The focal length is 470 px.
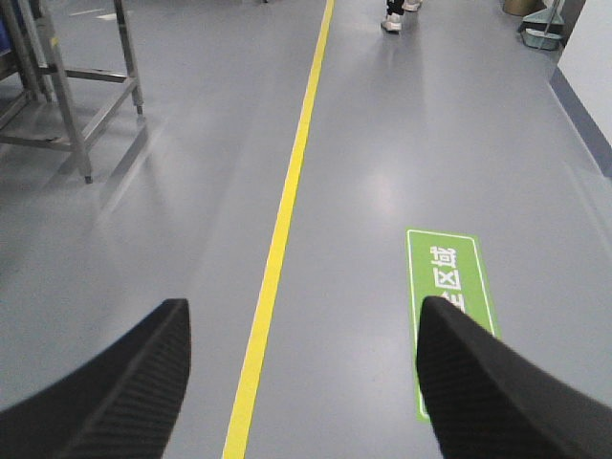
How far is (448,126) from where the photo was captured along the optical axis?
243.7 cm

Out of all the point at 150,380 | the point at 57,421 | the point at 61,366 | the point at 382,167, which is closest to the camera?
the point at 57,421

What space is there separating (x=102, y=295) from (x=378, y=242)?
0.96 metres

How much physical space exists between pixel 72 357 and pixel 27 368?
114mm

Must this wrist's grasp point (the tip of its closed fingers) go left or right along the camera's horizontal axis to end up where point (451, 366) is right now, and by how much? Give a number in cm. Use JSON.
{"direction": "right", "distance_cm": 3.0}

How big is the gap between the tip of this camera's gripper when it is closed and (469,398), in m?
0.04

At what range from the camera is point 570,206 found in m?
2.03

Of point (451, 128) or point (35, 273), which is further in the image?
point (451, 128)

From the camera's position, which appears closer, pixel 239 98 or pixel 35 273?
pixel 35 273

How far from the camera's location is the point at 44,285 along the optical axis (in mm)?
1515

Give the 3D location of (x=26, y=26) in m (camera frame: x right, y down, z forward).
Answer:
(-1.215, -0.818, 2.068)

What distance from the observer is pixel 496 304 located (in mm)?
1597

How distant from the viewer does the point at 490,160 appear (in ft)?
7.35

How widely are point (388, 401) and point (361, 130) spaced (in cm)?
139.5

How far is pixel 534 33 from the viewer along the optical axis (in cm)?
325.9

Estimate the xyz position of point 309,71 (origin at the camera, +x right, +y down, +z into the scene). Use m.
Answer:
(0.022, -0.837, 2.775)

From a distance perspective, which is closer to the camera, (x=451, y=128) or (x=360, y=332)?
(x=360, y=332)

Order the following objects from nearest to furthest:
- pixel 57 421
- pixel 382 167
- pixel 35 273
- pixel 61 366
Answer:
pixel 57 421
pixel 61 366
pixel 35 273
pixel 382 167

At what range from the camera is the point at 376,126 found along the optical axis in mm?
2381

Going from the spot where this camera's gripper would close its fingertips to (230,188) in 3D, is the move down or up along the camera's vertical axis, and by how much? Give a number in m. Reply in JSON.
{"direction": "up", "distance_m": 0.133}

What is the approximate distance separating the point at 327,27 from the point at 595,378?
2.69m

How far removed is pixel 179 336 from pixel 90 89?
2.67 meters

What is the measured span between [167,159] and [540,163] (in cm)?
171.7

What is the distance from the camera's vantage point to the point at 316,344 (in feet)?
4.67

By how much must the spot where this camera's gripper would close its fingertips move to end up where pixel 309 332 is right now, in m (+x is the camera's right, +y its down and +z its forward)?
(0.011, 0.335, 1.334)

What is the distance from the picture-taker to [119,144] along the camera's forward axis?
2100 millimetres

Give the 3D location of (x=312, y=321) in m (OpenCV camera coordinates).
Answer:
(0.021, 0.340, 1.485)
